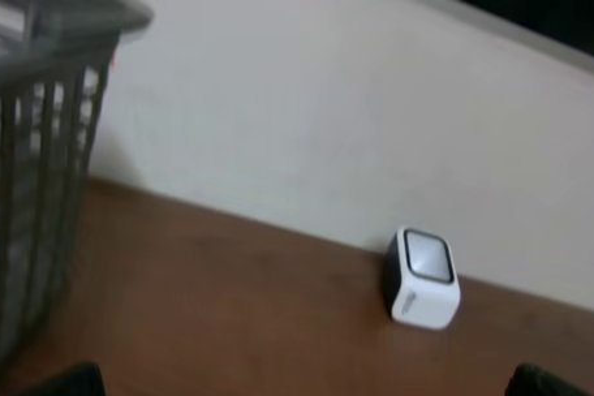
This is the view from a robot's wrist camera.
Measured across, the small white barcode scanner @ column 422, row 295 comes to 10.0 cm.
The estimated depth of the small white barcode scanner @ column 422, row 295 from the camera is 54.2 cm.
